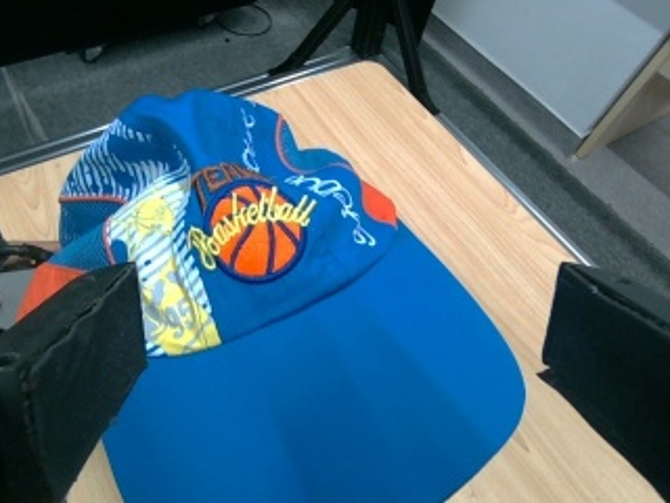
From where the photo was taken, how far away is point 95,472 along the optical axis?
0.328 metres

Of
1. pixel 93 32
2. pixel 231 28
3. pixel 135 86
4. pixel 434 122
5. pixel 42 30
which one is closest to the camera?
pixel 434 122

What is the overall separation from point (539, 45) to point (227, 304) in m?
1.549

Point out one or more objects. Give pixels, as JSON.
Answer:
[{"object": "bright blue fabric baseball cap", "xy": [323, 346]}]

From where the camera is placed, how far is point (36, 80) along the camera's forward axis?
135.9cm

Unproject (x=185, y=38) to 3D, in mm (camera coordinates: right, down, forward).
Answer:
(-528, -749, 1564)

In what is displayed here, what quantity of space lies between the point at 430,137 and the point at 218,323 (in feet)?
1.584

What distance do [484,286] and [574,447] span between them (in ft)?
0.519

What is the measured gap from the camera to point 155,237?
159 millimetres

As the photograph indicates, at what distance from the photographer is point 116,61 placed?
1454 mm

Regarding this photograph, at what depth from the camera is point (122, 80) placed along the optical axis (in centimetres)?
141.3

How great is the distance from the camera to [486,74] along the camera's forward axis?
1595 mm

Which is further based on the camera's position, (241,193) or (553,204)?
(553,204)

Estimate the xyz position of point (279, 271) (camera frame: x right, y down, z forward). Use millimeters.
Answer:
(-19, 7, 150)

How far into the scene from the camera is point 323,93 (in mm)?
591

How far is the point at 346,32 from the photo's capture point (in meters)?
1.771

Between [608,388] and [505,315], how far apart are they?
1.296ft

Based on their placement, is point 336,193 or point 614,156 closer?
point 336,193
